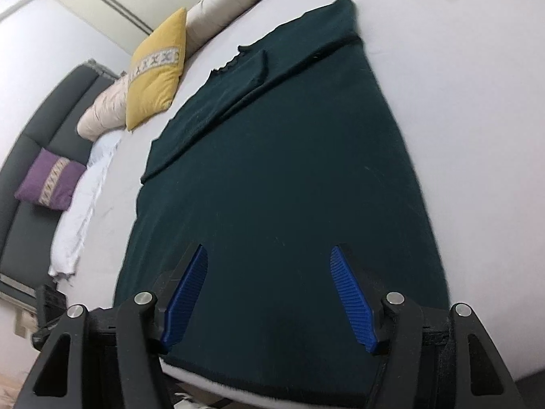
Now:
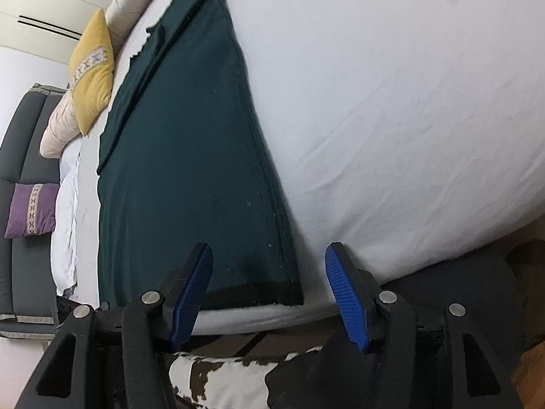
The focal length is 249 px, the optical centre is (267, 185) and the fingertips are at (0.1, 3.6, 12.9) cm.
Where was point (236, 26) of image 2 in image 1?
[385, 88]
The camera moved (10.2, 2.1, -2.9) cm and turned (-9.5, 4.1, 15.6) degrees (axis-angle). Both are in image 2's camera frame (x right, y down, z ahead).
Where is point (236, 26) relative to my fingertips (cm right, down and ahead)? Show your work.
Match in image 1: (385, 88)
Lens distortion: too large to triangulate
Estimated depth ≈ 22.2 cm
Right of the camera ≈ -3.3 cm
Down from the camera ≈ -16.7 cm
Offset = (right, down, depth) − fingertips = (-3.3, -16.7, 22.2) − (0.1, 3.6, 12.9) = (-3.4, -20.3, 9.3) cm
Would closing now pinch that exact spot? no
